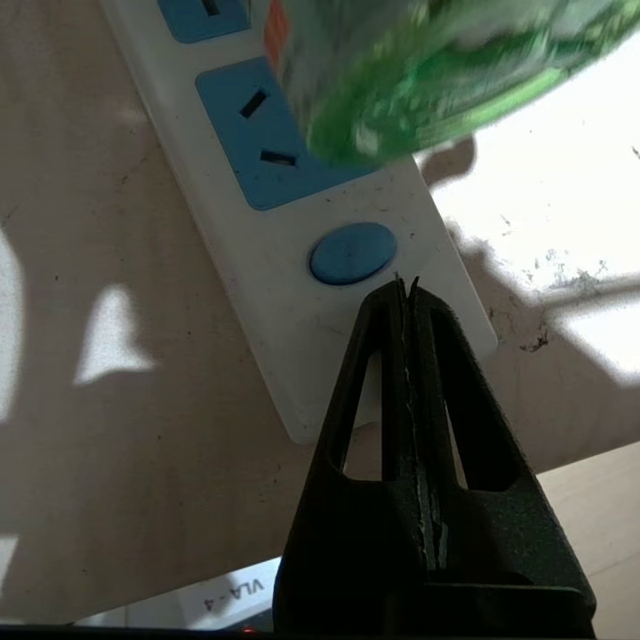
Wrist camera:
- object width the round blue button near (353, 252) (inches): 0.6
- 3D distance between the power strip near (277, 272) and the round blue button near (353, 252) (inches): 0.8
